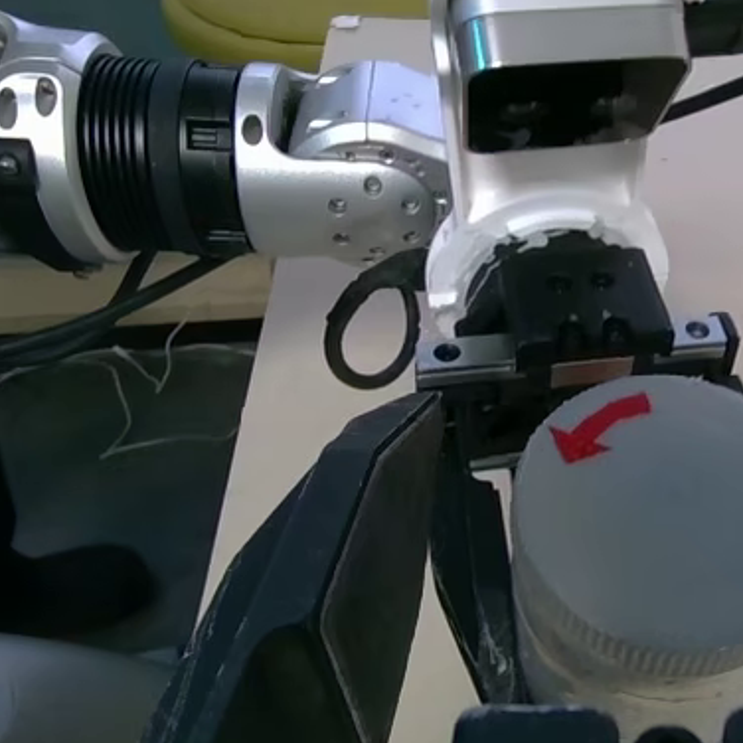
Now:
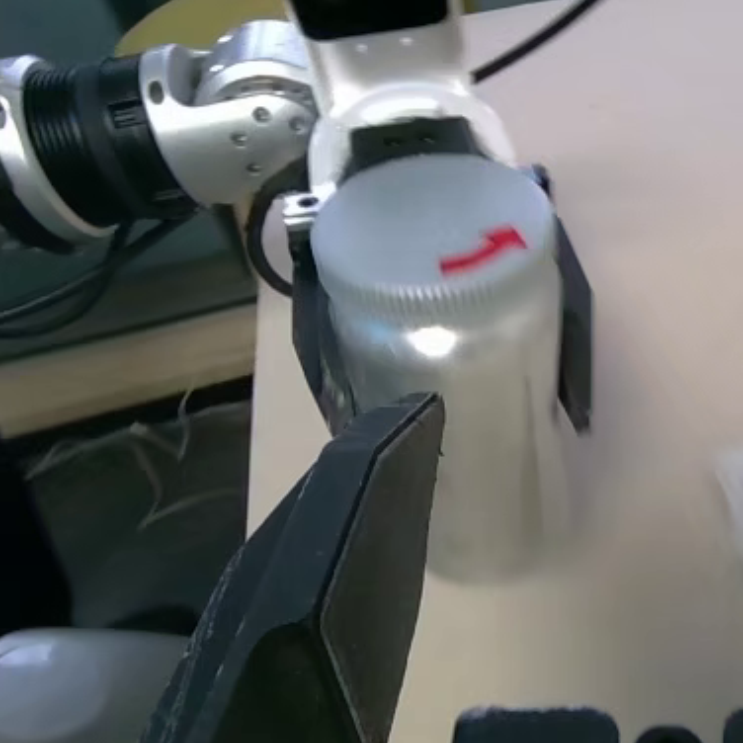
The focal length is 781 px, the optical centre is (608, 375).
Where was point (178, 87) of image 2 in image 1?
[276, 126]
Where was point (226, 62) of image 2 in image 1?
[335, 114]
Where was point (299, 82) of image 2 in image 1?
[415, 151]
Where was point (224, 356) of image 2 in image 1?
[223, 296]
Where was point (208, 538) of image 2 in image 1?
[171, 483]
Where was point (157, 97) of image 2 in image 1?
[251, 136]
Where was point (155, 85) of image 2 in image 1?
[252, 120]
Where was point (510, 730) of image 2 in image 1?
on the gripper
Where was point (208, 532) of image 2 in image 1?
[172, 476]
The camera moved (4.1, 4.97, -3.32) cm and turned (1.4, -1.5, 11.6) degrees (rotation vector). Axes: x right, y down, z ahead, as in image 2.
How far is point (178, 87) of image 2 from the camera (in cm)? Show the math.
Match in image 1: (276, 126)
Lens distortion: small
Without the rotation = (276, 126) rotated by (-1.4, 1.5, -11.6) degrees = (261, 218)
Shift in y = 218 − 87 = 131 px
Pixels from centre = 218 − 375 = -157 px
Depth = (focal length × move down − pixels from centre × move ahead) ÷ shift = (781 × 4.97 − (-157) × (-3.32)) ÷ 131 = (3881.57 − 521.24) ÷ 131 = 3360.33 ÷ 131 = 25.7 cm
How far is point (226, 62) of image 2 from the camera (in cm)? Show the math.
Match in image 1: (335, 114)
Lens distortion: small
Without the rotation = (335, 114) rotated by (-1.4, 1.5, -11.6) degrees = (315, 194)
Shift in y = 194 − 62 = 132 px
Pixels from centre = 194 − 375 = -181 px
Depth = (focal length × move down − pixels from centre × move ahead) ÷ shift = (781 × 4.97 − (-181) × (-3.32)) ÷ 132 = (3881.57 − 600.92) ÷ 132 = 3280.65 ÷ 132 = 24.9 cm
